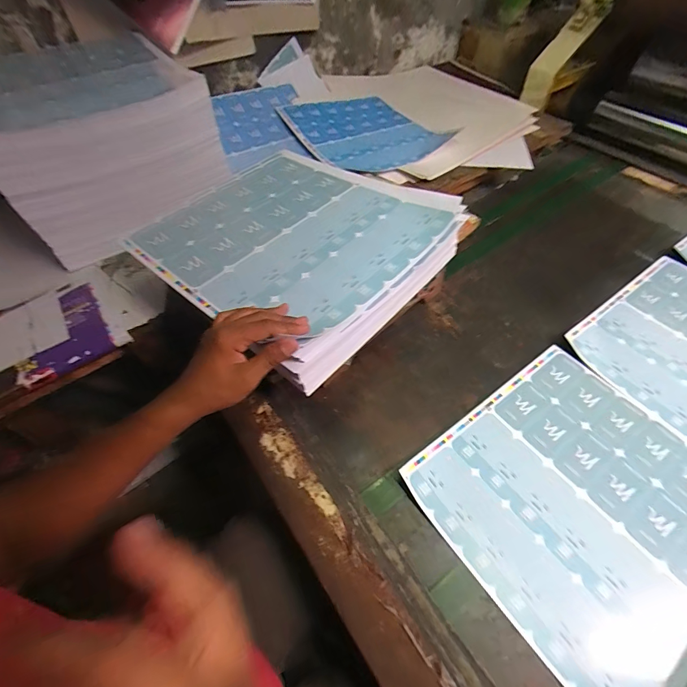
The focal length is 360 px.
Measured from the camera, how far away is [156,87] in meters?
0.684

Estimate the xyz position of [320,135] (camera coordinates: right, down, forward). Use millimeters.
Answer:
(-63, -557, 956)

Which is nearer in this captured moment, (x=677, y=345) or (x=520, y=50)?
(x=677, y=345)

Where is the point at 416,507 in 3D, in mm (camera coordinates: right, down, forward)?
(103, 231, 502)

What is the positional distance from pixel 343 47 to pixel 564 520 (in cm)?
128.0

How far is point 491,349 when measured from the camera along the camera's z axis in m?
0.663

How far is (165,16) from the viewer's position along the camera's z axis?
73.6 centimetres

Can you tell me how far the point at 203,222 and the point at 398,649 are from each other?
635 mm

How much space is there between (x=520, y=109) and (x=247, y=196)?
0.858 m

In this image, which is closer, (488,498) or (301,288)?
(301,288)

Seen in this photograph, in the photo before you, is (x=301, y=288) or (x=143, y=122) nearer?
(x=301, y=288)

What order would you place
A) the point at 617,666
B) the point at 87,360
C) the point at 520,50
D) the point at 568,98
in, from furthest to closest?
the point at 520,50, the point at 568,98, the point at 87,360, the point at 617,666

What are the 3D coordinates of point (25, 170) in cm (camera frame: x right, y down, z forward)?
(-51.6, -28.1, 57.8)

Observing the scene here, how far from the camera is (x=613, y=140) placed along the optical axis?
41.20 inches

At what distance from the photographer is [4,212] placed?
88.7 cm

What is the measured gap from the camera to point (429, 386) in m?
0.621

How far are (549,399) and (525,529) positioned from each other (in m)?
0.219

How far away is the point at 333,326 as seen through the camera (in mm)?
415

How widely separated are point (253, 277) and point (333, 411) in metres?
0.263

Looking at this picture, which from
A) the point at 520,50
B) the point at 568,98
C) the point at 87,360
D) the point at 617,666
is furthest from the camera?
the point at 520,50

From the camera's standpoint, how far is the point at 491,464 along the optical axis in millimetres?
537

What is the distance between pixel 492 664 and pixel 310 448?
334 mm

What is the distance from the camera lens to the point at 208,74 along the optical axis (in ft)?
3.198
